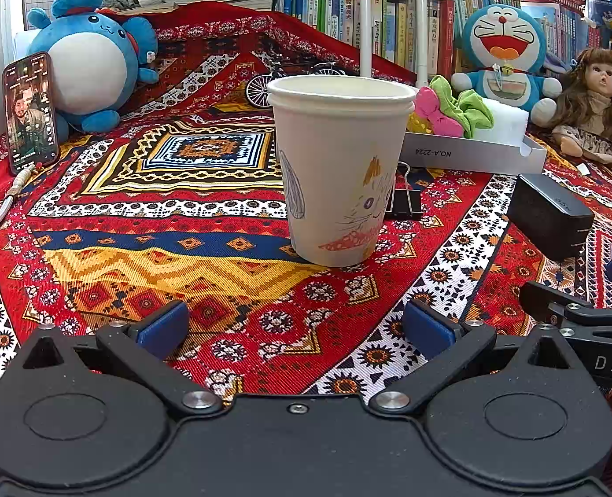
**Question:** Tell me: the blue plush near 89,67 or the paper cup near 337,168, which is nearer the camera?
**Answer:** The paper cup

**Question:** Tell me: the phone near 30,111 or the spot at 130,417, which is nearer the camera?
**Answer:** The spot at 130,417

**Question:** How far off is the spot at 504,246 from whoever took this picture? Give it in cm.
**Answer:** 20.0 centimeters

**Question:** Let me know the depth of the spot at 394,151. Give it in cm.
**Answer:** 14.8 centimeters

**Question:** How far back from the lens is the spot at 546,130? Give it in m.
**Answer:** 0.439 meters

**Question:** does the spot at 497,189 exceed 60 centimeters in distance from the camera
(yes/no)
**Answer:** No

